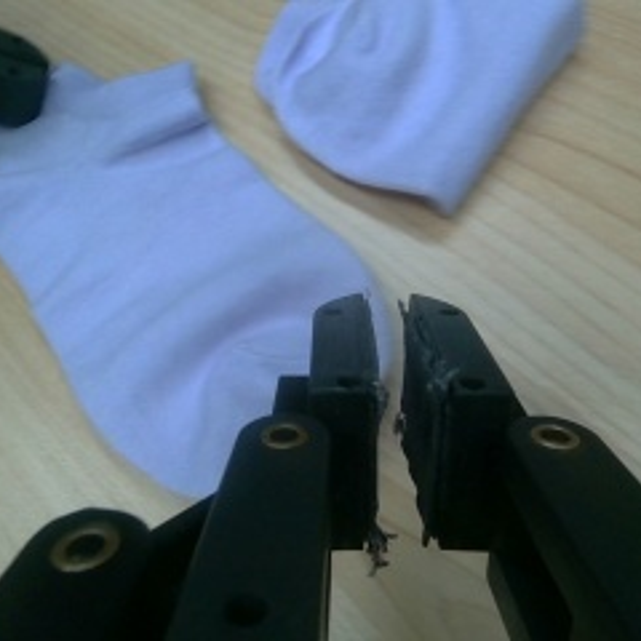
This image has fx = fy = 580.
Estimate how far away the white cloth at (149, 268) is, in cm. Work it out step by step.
Actual size ~ 8.1 cm
Endpoints: (51, 344), (263, 181)
Size in pixels = sqrt((263 - 51)**2 + (344 - 181)**2) = 267 px
Distance = focal length * actual size / size in pixels = 580 * 8.1 / 267 = 17.6 cm
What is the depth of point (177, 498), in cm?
14.7
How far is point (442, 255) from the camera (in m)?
0.168
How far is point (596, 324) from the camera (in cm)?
15.2
